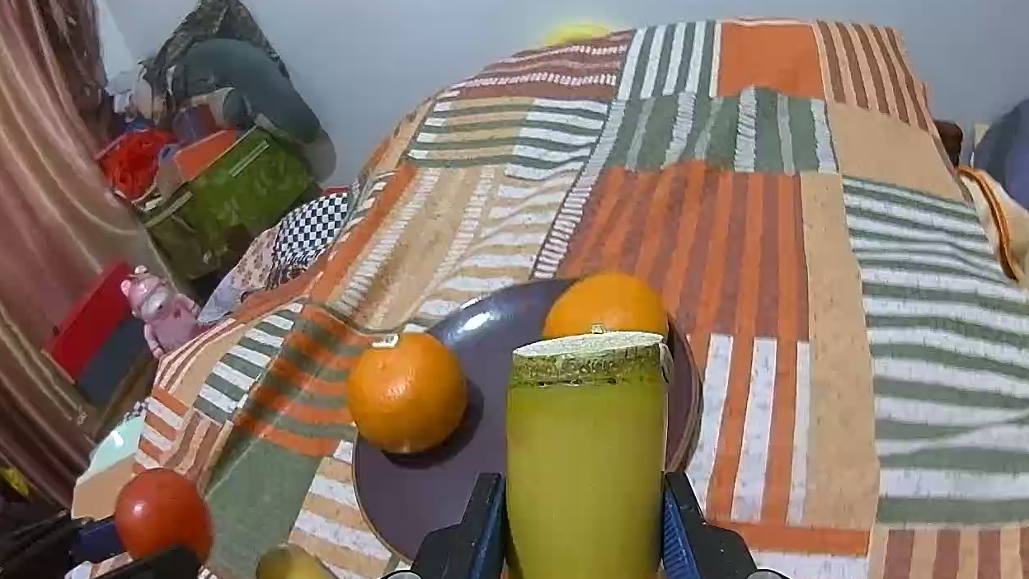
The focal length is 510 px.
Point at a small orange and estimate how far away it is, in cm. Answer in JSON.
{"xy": [406, 386], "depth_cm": 24.8}
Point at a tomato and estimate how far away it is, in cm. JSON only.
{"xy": [159, 509], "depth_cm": 14.7}
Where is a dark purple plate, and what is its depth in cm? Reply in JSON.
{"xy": [411, 497], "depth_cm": 25.4}
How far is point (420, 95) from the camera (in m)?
1.284
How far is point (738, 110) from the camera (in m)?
0.404
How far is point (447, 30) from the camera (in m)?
1.119
